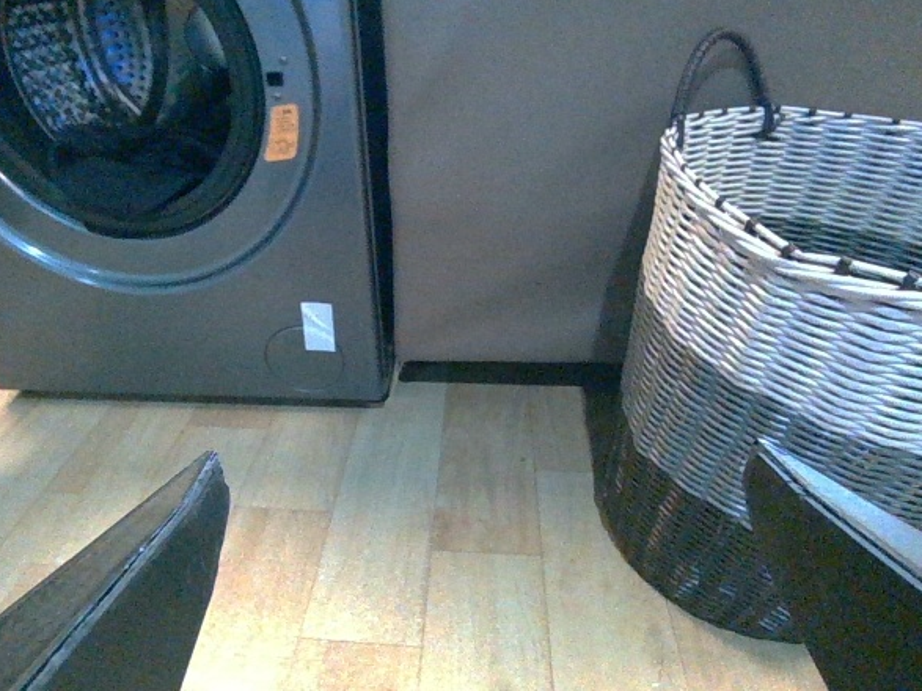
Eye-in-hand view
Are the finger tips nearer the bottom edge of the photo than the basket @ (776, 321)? yes
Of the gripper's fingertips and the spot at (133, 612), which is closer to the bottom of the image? the spot at (133, 612)
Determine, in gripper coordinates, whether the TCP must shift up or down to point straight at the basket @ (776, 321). down
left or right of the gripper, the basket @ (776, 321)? right
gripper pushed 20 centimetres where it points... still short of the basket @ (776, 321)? yes
